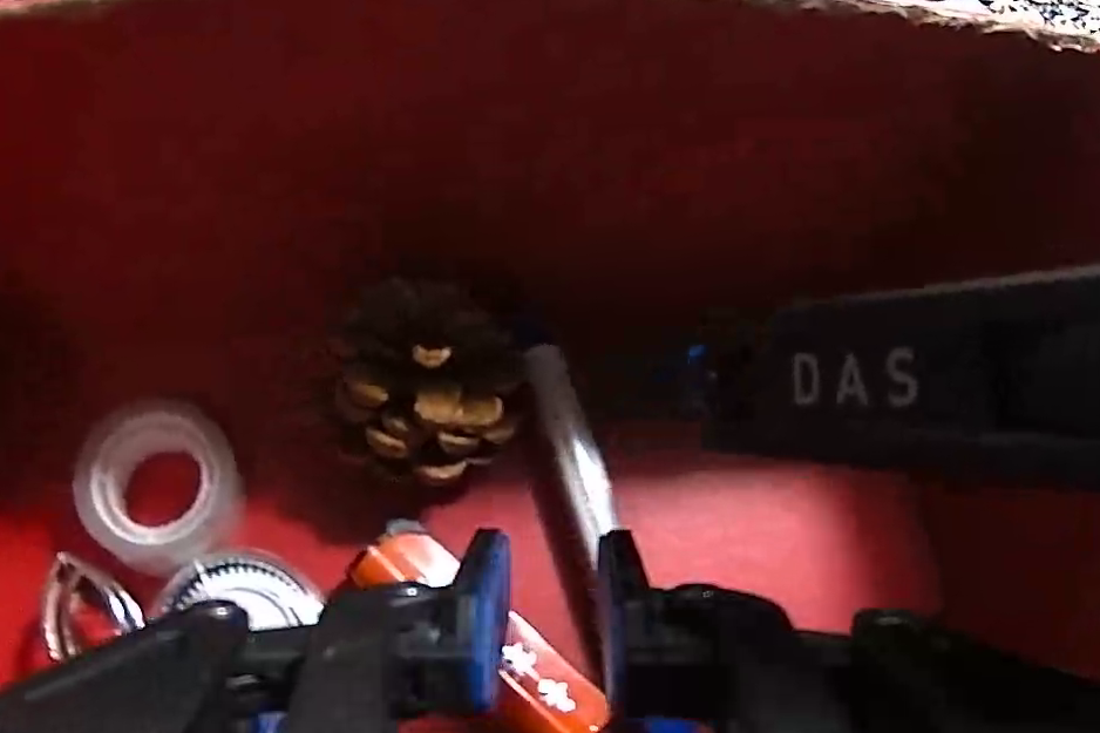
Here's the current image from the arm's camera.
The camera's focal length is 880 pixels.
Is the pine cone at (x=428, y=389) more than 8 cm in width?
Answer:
no
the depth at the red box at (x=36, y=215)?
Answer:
Somewhere near 15.9 cm.
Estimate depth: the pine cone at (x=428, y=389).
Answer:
I'd estimate 18.9 cm.
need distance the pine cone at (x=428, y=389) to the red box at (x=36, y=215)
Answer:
Approximately 9.5 cm.
